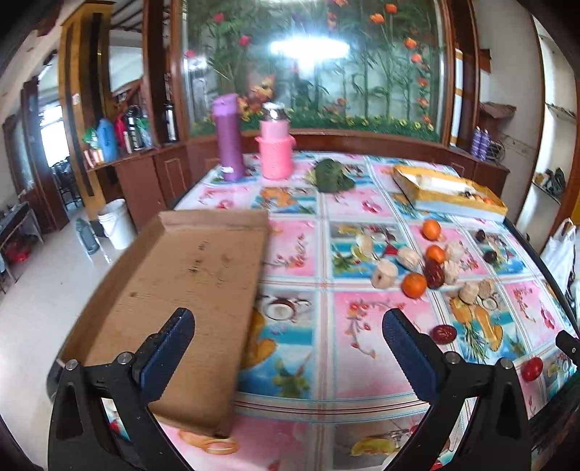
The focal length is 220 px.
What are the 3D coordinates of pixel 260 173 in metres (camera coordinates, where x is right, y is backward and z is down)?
(-0.077, -0.578, -0.191)

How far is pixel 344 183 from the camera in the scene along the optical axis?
18.97 inches

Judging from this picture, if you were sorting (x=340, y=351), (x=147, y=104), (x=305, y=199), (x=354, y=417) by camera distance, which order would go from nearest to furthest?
1. (x=354, y=417)
2. (x=340, y=351)
3. (x=305, y=199)
4. (x=147, y=104)

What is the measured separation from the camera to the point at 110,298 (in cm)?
22.1

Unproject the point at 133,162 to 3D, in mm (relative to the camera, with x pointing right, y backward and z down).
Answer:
(-1085, -1206, -566)

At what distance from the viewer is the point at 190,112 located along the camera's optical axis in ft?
4.050

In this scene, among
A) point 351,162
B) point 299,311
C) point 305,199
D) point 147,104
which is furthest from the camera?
point 147,104

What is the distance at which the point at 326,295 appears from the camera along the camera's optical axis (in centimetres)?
25.0

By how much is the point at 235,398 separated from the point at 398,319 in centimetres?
15.2

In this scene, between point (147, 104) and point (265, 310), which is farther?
point (147, 104)

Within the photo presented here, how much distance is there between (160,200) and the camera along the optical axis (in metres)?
1.395

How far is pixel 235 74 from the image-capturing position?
107.5 centimetres

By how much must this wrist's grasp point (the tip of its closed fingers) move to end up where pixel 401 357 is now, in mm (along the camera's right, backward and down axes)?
(51, 49, 16)

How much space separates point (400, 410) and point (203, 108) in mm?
1659

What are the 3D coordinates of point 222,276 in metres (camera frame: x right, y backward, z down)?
(-0.084, -0.272, 0.042)

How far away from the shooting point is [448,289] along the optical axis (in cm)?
23.8

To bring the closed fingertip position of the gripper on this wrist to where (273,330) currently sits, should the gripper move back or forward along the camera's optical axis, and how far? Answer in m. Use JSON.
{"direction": "forward", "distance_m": 0.083}

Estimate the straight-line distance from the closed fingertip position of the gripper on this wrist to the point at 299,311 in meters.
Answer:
0.109

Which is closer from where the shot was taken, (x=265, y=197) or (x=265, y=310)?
(x=265, y=310)

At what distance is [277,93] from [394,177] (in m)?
1.060

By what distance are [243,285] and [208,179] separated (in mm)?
394

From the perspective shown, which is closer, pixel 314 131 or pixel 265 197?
pixel 265 197

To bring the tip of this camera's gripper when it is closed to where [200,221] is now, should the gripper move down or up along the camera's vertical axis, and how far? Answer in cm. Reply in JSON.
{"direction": "up", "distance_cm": 7.2}

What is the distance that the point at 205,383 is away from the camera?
162 millimetres

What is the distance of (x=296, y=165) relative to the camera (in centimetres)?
59.6

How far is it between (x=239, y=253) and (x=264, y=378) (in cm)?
17.9

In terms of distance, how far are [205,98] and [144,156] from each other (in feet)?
1.850
